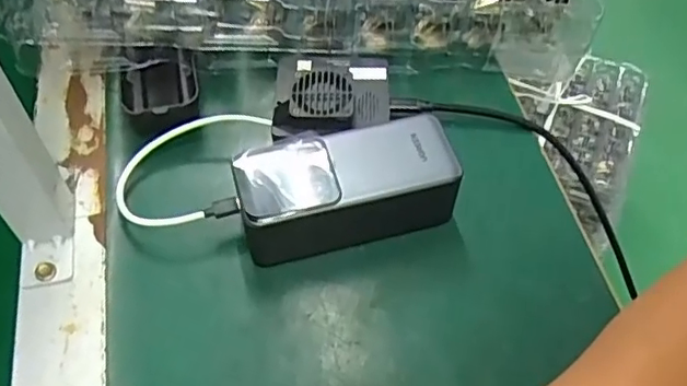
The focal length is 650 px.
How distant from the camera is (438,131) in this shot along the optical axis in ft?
1.295

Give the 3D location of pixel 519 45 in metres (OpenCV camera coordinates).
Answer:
(0.126, -0.106, 0.463)

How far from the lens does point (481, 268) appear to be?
400 mm

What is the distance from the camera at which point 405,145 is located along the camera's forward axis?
38.4 cm

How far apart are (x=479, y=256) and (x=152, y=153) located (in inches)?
8.74

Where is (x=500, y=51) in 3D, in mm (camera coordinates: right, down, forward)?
(113, -102, 464)

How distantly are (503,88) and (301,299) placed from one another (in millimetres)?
234

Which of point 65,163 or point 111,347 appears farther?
point 65,163

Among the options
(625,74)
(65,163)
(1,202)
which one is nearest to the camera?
(1,202)

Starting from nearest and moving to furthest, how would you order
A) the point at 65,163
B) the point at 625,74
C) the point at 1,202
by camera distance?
the point at 1,202, the point at 65,163, the point at 625,74

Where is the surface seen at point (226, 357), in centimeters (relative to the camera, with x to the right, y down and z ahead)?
(-6.4, 9.0, 35.6)

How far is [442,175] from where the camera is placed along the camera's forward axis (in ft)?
1.228

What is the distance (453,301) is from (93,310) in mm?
210

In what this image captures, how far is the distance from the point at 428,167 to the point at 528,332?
0.367 ft

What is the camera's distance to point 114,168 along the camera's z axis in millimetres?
430

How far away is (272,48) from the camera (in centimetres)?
43.8

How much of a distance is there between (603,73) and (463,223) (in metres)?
0.775

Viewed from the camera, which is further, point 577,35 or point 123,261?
point 577,35

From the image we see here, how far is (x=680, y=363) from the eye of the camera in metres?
0.282

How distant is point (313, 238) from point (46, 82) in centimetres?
23.0

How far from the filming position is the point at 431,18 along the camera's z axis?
46.3 cm

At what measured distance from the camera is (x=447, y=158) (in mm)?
383

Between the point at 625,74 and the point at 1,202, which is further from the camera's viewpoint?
the point at 625,74
